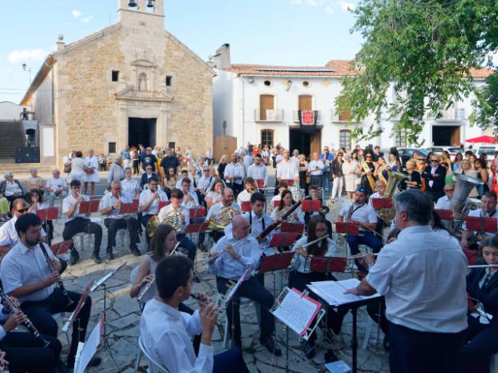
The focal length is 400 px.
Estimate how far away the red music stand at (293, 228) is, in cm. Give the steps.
Edges: (280, 226), (303, 229)
Actual size ≈ 35.6 cm
Size in the image = √((303 − 280)² + (229 − 226)²) = 23 px
Distance = focal length × actual size ÷ size in the image = 400 × 35.6 ÷ 23 = 619.1 cm
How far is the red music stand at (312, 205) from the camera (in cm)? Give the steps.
Edges: (301, 205), (321, 205)
Actual size ≈ 36.4 cm
Size in the image = 321 − 301 = 20 px
Distance = focal length × actual size ÷ size in the image = 400 × 36.4 ÷ 20 = 728.0 cm
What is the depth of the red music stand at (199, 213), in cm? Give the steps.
Edges: (189, 214), (207, 211)
Actual size ≈ 32.8 cm
Size in the image = √((207 − 189)² + (214 − 211)²) = 18 px
Distance = focal length × actual size ÷ size in the image = 400 × 32.8 ÷ 18 = 728.9 cm
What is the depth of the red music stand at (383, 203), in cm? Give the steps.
Edges: (371, 204), (392, 202)
Actual size ≈ 36.2 cm
Size in the image = √((392 − 371)² + (204 − 202)²) = 21 px
Distance = focal length × actual size ÷ size in the image = 400 × 36.2 ÷ 21 = 689.5 cm
